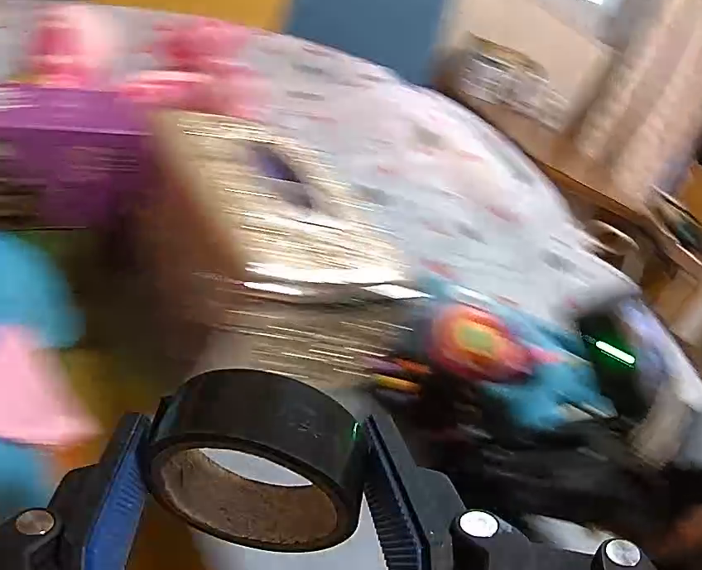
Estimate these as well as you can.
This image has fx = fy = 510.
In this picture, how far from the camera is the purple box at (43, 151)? The purple box at (43, 151) sits about 0.231m away.
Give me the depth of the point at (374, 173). The depth is 0.616m.
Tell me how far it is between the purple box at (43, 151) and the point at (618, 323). That's roughly 0.305m.
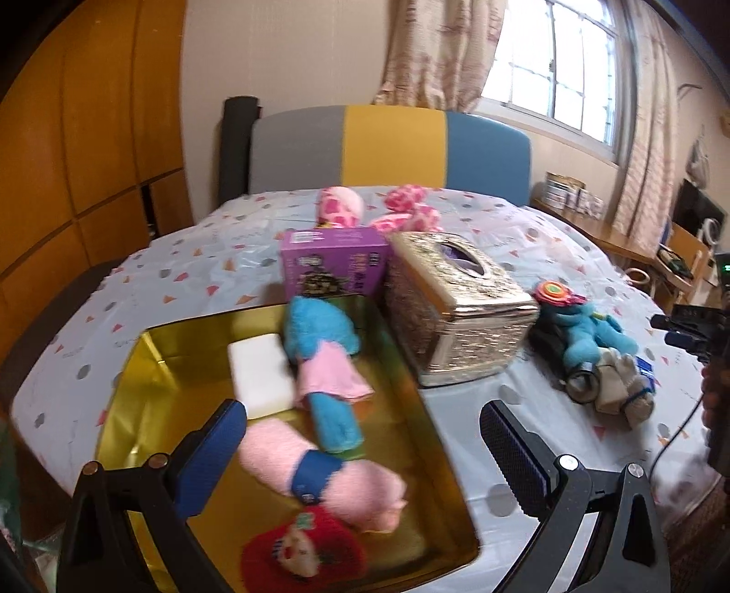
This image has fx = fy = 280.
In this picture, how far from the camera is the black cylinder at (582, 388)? The black cylinder at (582, 388) sits about 0.255m away.
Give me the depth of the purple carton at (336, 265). The depth is 0.310m.
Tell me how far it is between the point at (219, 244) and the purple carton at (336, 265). That's roughly 0.383m.
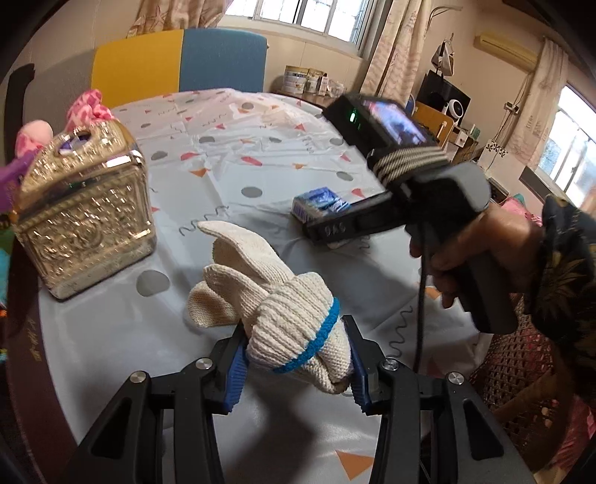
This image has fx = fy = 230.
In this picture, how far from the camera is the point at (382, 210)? The point at (382, 210) sits about 0.134m away.
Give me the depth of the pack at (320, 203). The depth is 0.247m.
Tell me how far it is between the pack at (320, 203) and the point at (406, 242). That's roughly 0.127m.
